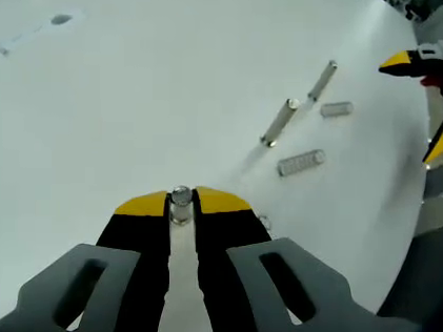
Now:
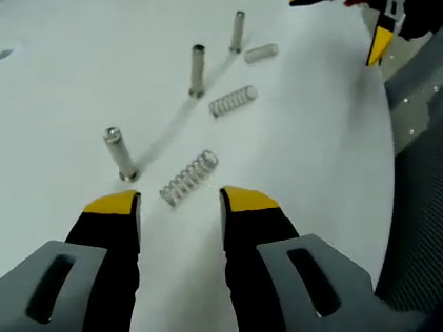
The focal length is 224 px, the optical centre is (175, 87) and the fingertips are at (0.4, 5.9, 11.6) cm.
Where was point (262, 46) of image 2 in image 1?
[339, 103]
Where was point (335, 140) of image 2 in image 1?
[369, 219]
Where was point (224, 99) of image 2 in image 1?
[294, 159]
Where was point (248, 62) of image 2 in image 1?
[323, 116]
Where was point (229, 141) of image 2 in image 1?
[287, 206]
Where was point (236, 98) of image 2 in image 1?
[304, 160]
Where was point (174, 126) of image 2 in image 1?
[236, 173]
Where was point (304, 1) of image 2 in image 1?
[391, 71]
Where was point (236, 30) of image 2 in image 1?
[321, 80]
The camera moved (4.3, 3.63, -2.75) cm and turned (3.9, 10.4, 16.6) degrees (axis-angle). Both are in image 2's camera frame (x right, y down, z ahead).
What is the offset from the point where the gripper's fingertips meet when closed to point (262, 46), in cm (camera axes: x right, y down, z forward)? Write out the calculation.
In image 1: (339, 103)
Lens distortion: too large to triangulate
Depth: about 28.5 cm
Right of the camera: about 11.9 cm
Down from the camera: about -5.6 cm
From the fingertips = (right, down, depth) - fingertips = (11.9, -5.6, 28.5) - (0.4, 5.9, 11.6) = (11.5, -11.5, 16.9) cm
Between the fingers? no
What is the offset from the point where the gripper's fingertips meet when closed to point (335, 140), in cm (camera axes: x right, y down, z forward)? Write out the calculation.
In image 1: (369, 219)
Lens distortion: too large to triangulate
Depth: about 18.1 cm
Right of the camera: about 16.3 cm
Down from the camera: about 5.4 cm
From the fingertips = (right, down, depth) - fingertips = (16.3, 5.4, 18.1) - (0.4, 5.9, 11.6) = (15.9, -0.5, 6.5) cm
Between the fingers? no
